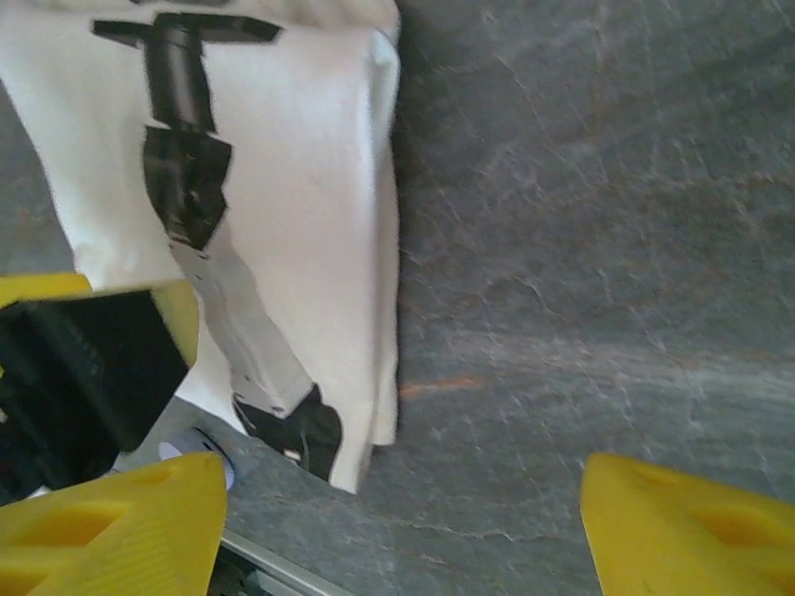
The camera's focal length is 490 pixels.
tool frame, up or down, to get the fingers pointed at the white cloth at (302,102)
Up.
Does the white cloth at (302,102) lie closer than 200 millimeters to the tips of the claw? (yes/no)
Yes.
